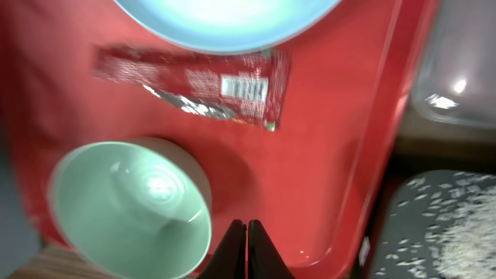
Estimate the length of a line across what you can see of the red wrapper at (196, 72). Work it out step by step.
Real size ≈ 13.1 cm
Edges: (100, 52), (285, 92)
Size in pixels = sqrt((285 - 100)^2 + (92 - 52)^2) = 189 px
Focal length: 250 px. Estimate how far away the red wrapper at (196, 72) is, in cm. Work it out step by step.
Distance = focal length * real size / size in pixels = 250 * 13.1 / 189 = 17.3 cm
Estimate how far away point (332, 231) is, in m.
0.22
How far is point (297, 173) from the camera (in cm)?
20.3
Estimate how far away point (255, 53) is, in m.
0.17
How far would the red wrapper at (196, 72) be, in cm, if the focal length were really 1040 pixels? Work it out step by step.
Distance = focal length * real size / size in pixels = 1040 * 13.1 / 189 = 72.1 cm
